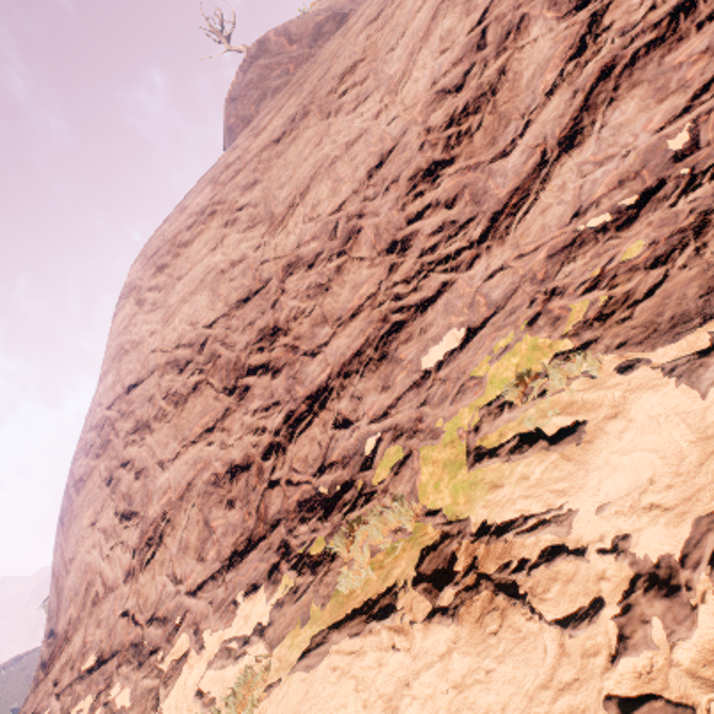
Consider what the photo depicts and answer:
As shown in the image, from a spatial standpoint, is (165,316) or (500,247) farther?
(165,316)

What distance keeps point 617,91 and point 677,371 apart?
3018 mm

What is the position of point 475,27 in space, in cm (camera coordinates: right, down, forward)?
(150, -420, 693)

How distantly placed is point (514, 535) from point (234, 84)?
27.4m

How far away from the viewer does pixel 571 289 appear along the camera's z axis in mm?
3656

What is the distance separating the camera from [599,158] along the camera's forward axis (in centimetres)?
424

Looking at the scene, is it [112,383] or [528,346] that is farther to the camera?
[112,383]

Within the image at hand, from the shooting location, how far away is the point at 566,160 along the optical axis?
183 inches

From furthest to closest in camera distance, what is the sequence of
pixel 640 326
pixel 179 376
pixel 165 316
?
pixel 165 316 > pixel 179 376 > pixel 640 326

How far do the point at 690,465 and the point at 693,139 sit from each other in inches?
90.3

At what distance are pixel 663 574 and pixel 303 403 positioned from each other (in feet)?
15.1

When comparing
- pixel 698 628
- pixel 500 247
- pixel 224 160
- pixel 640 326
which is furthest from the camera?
pixel 224 160

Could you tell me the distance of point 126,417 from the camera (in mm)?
9849

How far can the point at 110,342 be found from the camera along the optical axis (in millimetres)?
12639

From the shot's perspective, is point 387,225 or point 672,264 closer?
point 672,264

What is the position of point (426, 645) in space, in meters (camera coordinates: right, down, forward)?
(0.27, 1.20, 2.64)

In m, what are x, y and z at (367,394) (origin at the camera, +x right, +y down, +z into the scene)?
(0.07, 0.31, 5.37)

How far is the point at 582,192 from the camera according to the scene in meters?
4.21

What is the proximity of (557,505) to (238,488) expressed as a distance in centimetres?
449

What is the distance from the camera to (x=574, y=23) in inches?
210

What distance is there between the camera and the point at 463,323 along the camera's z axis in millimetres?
4623

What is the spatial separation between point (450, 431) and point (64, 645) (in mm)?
7674

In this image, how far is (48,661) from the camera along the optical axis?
878cm
